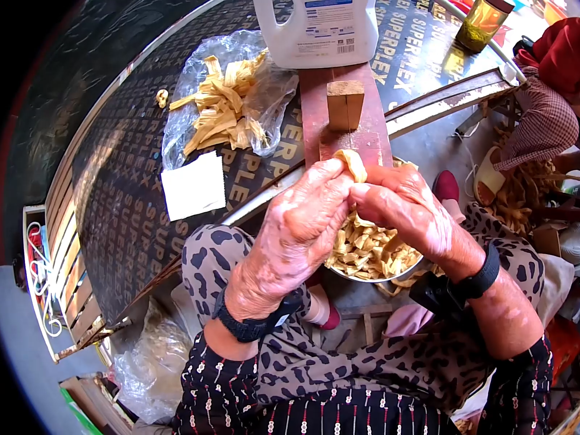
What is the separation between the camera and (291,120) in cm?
32.2

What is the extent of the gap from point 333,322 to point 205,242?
44.2 cm

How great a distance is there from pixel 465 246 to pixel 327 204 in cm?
12.6

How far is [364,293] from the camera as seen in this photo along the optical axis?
2.129 feet

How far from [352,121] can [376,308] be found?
1.818ft

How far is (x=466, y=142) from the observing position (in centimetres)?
55.7

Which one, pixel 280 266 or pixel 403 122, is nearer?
pixel 280 266

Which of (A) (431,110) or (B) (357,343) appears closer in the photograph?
(A) (431,110)

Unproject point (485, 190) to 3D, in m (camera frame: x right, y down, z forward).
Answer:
(0.647, -0.110, 0.534)

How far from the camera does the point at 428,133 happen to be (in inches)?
24.46

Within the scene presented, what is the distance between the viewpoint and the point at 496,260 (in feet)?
0.443

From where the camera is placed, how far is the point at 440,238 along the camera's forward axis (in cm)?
14.2

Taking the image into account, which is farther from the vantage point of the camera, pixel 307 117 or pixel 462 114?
pixel 462 114

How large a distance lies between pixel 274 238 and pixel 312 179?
0.054 metres

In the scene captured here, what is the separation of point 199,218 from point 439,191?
0.640m

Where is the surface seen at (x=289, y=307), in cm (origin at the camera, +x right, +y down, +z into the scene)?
(-0.3, 10.3, 24.4)

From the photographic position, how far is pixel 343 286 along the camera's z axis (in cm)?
66.8

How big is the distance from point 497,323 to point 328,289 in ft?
1.796

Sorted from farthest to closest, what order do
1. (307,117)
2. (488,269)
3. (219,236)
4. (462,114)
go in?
(462,114)
(307,117)
(219,236)
(488,269)

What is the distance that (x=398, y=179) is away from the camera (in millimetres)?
155

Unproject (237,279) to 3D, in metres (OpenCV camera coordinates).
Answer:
(-0.050, 0.057, 0.201)

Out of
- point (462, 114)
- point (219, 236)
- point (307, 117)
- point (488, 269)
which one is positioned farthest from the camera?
point (462, 114)

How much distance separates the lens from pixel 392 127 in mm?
298
